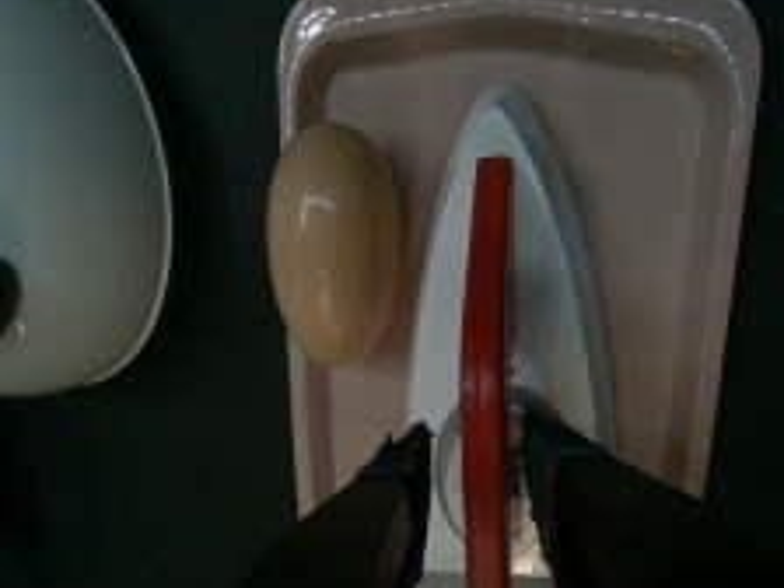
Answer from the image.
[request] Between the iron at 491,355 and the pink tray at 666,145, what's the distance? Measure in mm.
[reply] My estimate is 93 mm.
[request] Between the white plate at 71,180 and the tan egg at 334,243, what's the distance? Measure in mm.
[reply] My estimate is 87 mm.
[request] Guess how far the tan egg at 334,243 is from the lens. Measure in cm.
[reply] 16.4 cm, roughly.
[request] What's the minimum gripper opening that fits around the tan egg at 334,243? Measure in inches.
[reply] Best guess: 1.7 in.
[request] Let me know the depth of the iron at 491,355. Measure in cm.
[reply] Estimated at 12.3 cm.
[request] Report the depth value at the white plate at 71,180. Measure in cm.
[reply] Depth: 17.2 cm.
